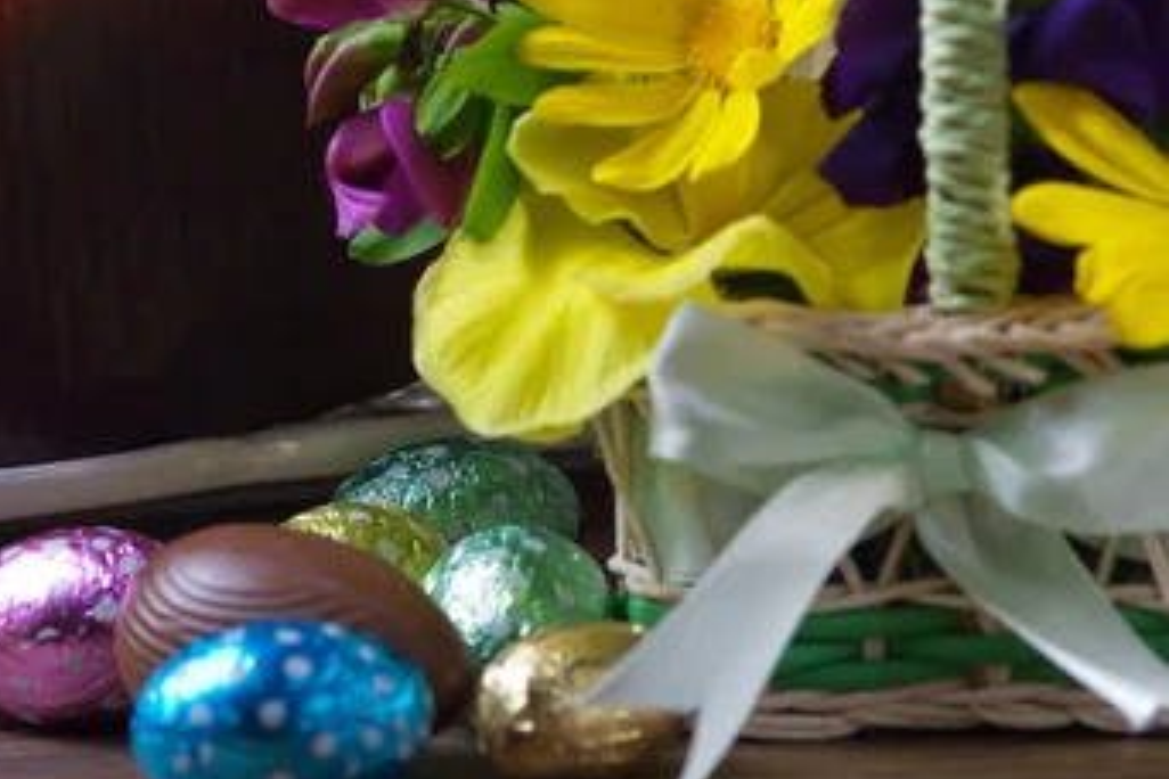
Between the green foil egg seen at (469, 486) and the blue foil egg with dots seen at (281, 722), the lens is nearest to the blue foil egg with dots.
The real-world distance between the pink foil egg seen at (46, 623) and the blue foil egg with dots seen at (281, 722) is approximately 5.6 cm.
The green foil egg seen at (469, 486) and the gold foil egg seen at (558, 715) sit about 7.8 cm from each other.
